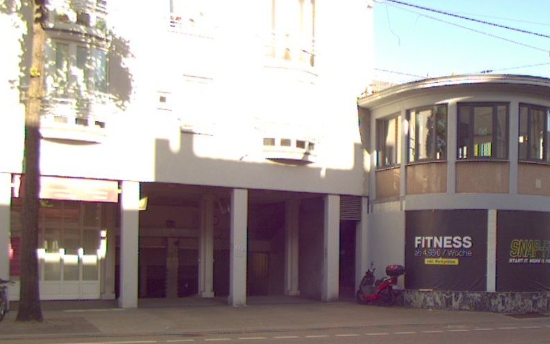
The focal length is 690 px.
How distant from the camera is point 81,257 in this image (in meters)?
22.6

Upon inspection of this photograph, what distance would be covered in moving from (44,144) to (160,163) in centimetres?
310

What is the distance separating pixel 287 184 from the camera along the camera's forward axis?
22059 millimetres

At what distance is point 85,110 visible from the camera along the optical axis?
19.5m

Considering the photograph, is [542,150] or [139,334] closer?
[139,334]

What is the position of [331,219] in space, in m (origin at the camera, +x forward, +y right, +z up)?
(22.57, 1.86, -1.49)

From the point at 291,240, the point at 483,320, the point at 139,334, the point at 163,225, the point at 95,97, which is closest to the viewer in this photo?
the point at 139,334

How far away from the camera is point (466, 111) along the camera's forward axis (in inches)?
798

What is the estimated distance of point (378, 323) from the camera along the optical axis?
15.9 meters

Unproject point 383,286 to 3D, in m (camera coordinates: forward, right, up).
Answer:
(20.87, 3.38, -3.40)

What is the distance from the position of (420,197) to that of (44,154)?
10.7 meters

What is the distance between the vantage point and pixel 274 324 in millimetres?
15761

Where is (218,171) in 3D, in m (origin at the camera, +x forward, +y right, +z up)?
(21.10, -1.67, -0.01)

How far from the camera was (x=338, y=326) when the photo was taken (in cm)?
1517

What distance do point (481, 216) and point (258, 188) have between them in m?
8.34

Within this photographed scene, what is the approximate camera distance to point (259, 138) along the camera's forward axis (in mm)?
21858

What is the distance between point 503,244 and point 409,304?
3274 millimetres

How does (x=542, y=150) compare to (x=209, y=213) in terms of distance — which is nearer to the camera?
(x=542, y=150)

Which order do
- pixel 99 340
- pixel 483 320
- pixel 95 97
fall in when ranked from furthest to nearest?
1. pixel 95 97
2. pixel 483 320
3. pixel 99 340

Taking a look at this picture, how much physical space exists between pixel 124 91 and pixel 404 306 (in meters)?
9.90

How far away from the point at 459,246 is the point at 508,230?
153 cm

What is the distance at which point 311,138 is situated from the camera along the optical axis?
890 inches

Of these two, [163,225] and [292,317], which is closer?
[292,317]
